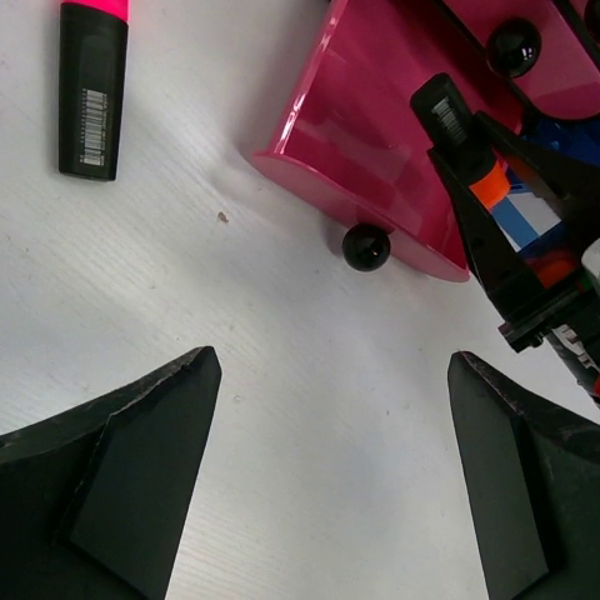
The pink-capped highlighter located at (93, 44) and the black knob located at (365, 244) sit about 16.9 cm from each other.
A gripper closing on the black knob located at (365, 244) needs an opening of about 2.9 cm.
From the viewpoint of this photo, the pink-capped highlighter is 21.5 cm away.
The camera is separated from the black knob located at (365, 244) by 29.9 cm.
